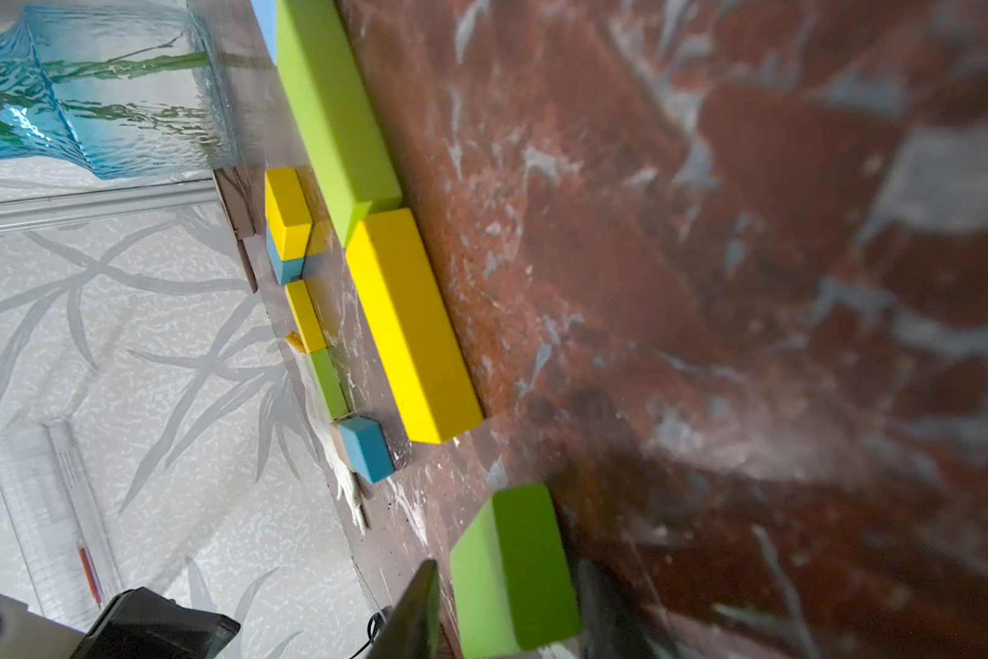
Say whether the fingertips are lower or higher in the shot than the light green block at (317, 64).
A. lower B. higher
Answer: A
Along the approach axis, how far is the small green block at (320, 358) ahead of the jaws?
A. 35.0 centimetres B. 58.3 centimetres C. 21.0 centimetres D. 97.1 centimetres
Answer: C
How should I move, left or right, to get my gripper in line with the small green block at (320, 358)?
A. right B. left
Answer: B
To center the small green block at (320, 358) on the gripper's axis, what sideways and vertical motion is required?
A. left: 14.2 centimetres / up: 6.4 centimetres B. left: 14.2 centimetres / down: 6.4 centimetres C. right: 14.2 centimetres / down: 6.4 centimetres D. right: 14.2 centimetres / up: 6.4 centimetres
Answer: B
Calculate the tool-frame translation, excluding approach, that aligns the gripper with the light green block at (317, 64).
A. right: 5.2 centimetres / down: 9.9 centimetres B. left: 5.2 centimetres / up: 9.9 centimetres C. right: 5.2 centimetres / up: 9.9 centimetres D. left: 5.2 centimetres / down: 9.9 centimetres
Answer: B
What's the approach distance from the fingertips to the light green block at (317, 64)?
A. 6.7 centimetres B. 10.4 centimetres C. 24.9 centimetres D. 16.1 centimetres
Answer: A
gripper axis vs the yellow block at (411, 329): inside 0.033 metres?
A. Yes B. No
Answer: B
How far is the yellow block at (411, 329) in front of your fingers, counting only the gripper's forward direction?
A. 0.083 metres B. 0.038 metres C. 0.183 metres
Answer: B
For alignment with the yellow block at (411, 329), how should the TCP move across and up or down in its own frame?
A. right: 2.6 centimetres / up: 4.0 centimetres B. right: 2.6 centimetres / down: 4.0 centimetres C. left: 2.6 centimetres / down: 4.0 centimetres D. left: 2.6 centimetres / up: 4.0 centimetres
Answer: D
